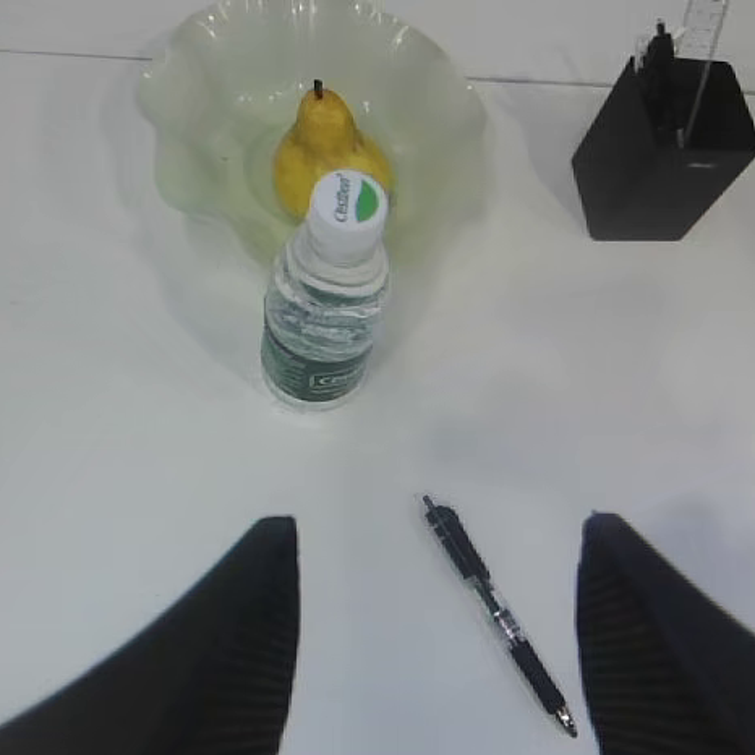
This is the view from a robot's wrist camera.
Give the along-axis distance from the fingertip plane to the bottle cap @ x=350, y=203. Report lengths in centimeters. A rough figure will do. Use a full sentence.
The gripper's remaining advance to be level with the bottle cap @ x=350, y=203 is 22 centimeters.

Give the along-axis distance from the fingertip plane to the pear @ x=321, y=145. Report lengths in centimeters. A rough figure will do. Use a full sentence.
The gripper's remaining advance to be level with the pear @ x=321, y=145 is 38 centimeters.

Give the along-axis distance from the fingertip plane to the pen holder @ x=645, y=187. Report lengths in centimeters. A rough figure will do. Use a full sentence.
The gripper's remaining advance to be level with the pen holder @ x=645, y=187 is 42 centimeters.

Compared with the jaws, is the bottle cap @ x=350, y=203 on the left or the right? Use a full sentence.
With the gripper as reference, the bottle cap @ x=350, y=203 sits to the left.

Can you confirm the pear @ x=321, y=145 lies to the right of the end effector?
No.

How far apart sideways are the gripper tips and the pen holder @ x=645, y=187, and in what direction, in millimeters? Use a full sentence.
The side offset from the fingertips to the pen holder @ x=645, y=187 works out to 137 millimeters right.

